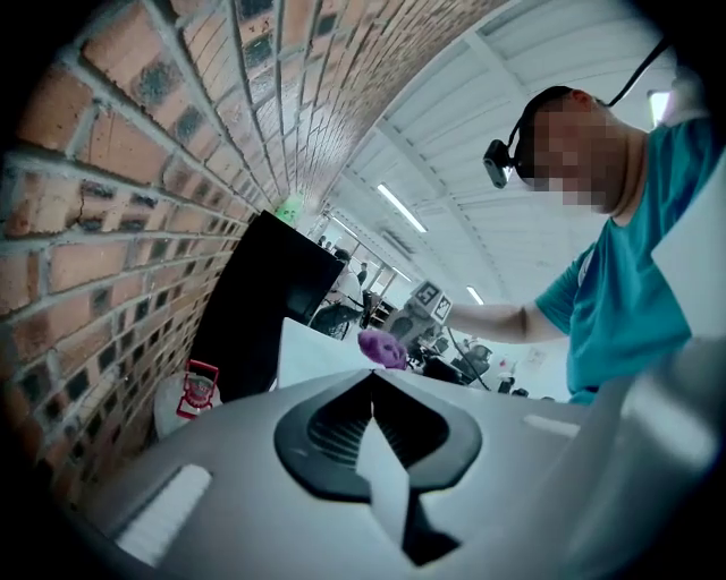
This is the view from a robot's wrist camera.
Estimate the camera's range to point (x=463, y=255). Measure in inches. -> 139.8 in
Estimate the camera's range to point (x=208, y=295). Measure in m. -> 0.529 m
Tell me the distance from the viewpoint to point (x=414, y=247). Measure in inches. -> 179.0 in
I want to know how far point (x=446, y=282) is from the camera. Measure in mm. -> 4548 mm
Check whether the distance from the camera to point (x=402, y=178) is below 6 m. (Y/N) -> Y
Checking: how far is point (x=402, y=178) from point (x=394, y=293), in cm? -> 296.9 cm
